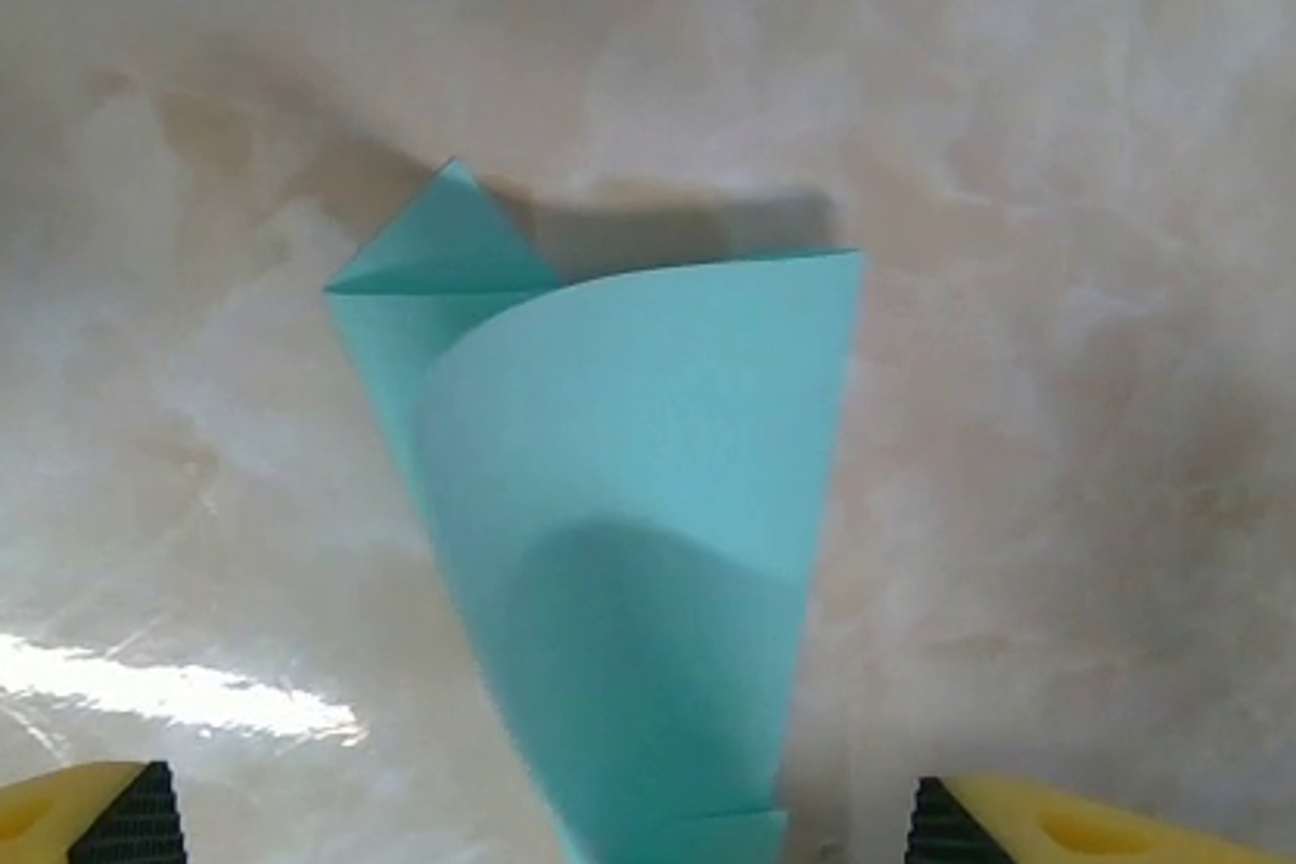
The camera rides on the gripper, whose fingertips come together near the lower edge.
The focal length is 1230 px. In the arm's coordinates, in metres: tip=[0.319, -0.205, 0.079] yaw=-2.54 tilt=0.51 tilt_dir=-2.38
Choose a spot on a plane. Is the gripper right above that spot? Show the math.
Plane: at (635, 529)
Where the gripper would land: (280, 490)
Gap right in the image ≈ 0.048 m
Gap up in the image ≈ -0.016 m
Image right, in the arm's axes = (cos(yaw), sin(yaw)) = (cos(-2.54), sin(-2.54)) = (-0.824, -0.566)
Image up, in the arm's axes = (-sin(yaw), cos(yaw)) = (0.566, -0.824)
Move = gap right × image right + gap up × image up = 0.048 × (-0.824, -0.566) + (-0.016) × (0.566, -0.824) = (-0.049, -0.014) m
New position = tip + move = (0.319, -0.205) + (-0.049, -0.014) = (0.270, -0.219) m
Distance to move = √((-0.049)² + (-0.014)²) = 0.051 m
Lined up (within 0.02 m)? 0.051 ≥ 0.02, so no
